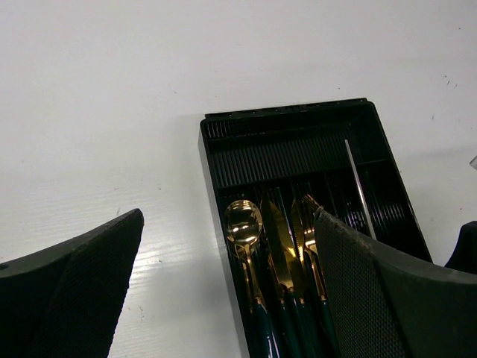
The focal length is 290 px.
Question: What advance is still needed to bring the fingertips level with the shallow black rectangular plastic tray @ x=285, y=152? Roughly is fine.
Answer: Looks like 7 inches.

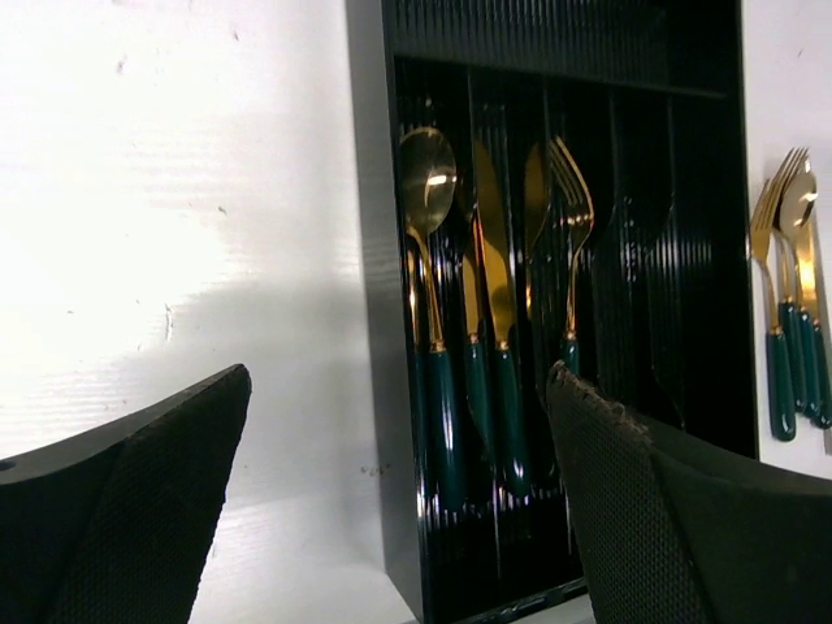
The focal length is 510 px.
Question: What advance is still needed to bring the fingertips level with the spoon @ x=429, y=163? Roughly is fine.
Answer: Looks like 5 inches.

